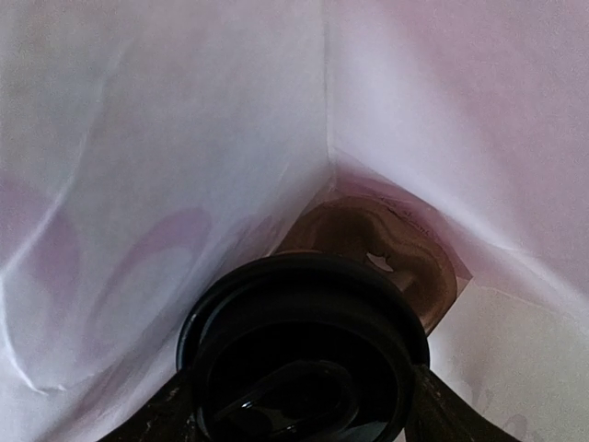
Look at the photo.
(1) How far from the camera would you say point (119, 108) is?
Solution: 3.0 in
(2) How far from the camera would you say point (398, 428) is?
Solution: 3.2 in
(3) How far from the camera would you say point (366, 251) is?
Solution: 8.6 in
